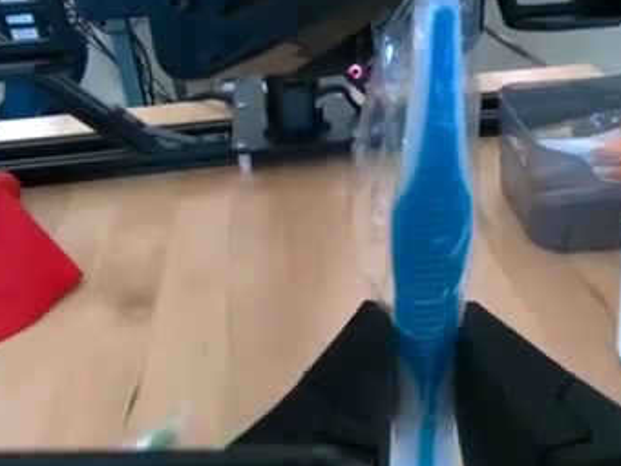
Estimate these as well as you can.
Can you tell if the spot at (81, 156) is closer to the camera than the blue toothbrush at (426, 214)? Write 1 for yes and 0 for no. 0
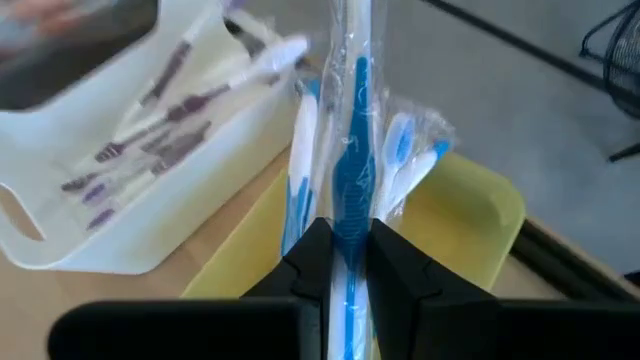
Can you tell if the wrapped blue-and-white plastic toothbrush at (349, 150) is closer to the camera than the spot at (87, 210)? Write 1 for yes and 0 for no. 1
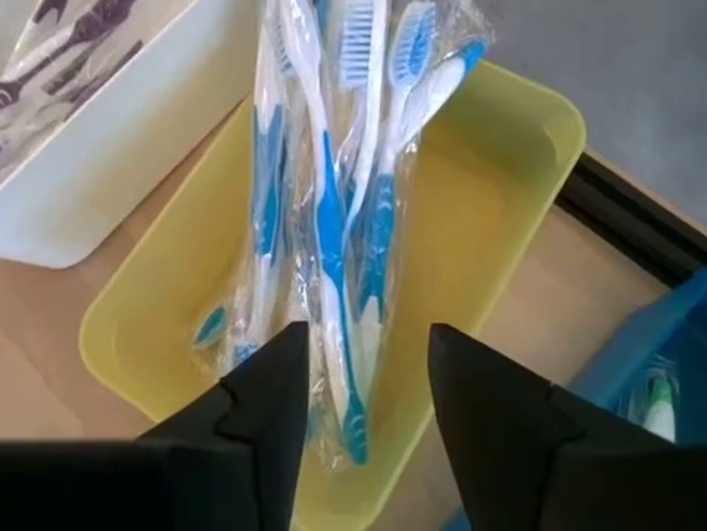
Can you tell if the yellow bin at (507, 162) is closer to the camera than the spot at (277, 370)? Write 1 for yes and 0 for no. 0
